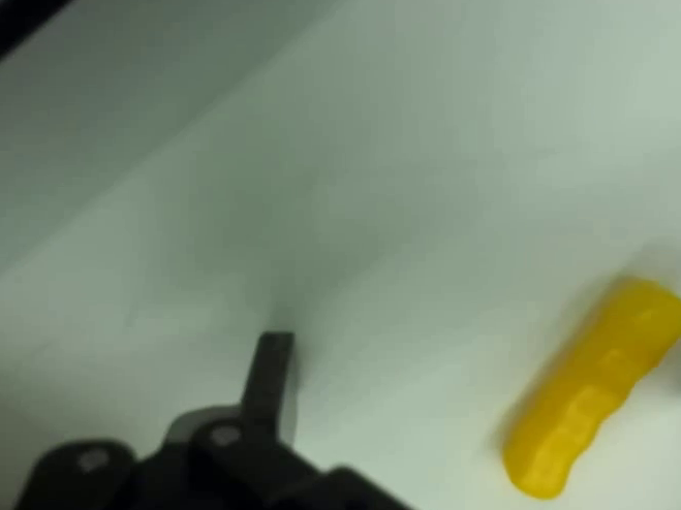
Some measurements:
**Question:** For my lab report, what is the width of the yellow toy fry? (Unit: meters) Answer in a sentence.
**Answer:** For the yellow toy fry, the width is 0.017 m.

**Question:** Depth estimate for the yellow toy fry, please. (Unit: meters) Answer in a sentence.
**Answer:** Looking through the camera, the yellow toy fry is about 0.163 m away.

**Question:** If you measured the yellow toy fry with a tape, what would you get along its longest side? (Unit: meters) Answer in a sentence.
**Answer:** The maximum extent of the yellow toy fry is roughly 0.054 m.

